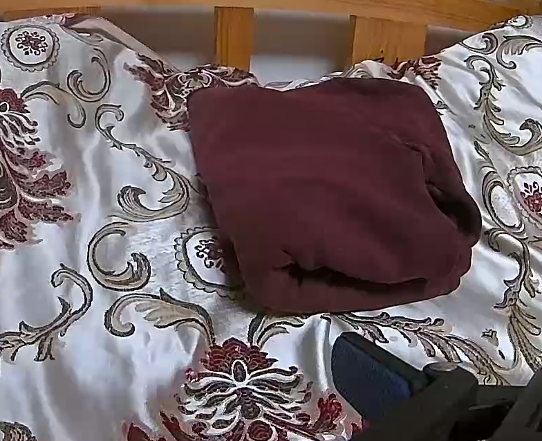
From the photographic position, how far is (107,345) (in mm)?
292

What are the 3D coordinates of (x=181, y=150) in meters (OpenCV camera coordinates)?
(-0.087, -0.069, 0.501)

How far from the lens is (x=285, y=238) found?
1.100ft

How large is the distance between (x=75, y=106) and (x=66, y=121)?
0.03 m

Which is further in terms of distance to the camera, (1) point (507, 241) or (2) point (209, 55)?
(2) point (209, 55)

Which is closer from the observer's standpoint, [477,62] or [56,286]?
[56,286]

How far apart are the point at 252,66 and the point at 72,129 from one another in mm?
300

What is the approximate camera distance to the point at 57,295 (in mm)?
311

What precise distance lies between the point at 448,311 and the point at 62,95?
0.40 meters

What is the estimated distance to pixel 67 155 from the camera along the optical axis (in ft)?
1.39

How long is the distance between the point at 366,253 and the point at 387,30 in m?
0.45

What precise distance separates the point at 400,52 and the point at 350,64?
0.261ft

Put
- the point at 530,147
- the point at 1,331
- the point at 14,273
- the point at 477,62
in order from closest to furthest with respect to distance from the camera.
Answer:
the point at 1,331, the point at 14,273, the point at 530,147, the point at 477,62

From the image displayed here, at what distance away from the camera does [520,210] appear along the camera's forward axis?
0.48m

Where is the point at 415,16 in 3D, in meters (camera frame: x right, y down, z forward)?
(0.217, -0.283, 0.678)

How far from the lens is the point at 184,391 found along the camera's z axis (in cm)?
27.7

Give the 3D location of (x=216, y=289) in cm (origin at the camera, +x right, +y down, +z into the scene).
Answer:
(-3.7, 4.7, 35.1)

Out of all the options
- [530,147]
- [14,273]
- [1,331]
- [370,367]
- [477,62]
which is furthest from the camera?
[477,62]

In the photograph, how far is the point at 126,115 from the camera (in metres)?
0.52

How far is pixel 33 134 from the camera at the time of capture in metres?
0.41

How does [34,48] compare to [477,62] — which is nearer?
[34,48]

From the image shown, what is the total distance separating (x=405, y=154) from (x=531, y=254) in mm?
153

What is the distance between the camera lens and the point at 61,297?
310mm
